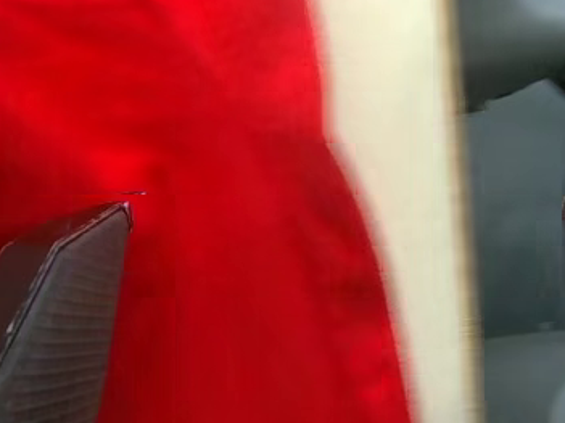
> What's the difference between how far the spot at pixel 358,401 is and how far the spot at pixel 36,287 is from the camera?
1) 13.7 centimeters 2) 6.8 centimeters 3) 55.9 centimeters 4) 27.7 centimeters
2) 6.8 centimeters
> Distance from camera: which is greater, the spot at pixel 353,158 or the spot at pixel 74,414?
1) the spot at pixel 353,158 2) the spot at pixel 74,414
1) the spot at pixel 353,158
> The spot at pixel 559,418 is it farther from camera than the spot at pixel 337,357?
1) Yes 2) No
1) Yes
> Is the spot at pixel 454,340 out past 7 centimeters from the camera?
1) Yes 2) No
1) Yes
> Say how far the spot at pixel 36,287 is from the spot at pixel 74,414.
1) 1.8 centimeters 2) 6.3 centimeters 3) 3.3 centimeters
1) 1.8 centimeters
